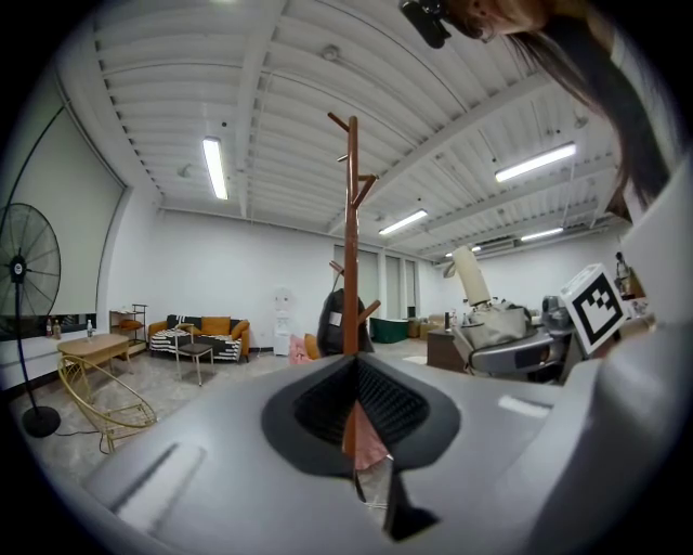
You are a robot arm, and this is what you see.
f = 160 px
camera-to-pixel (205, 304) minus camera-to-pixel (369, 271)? -2.00 m
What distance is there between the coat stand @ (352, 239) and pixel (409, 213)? 3.25 m
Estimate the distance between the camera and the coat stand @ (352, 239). 0.38 m
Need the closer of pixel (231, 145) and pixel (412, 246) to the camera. pixel (231, 145)
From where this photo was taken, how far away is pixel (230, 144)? 1.40 m
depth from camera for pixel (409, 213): 3.14 m
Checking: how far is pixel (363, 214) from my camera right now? 3.19 m
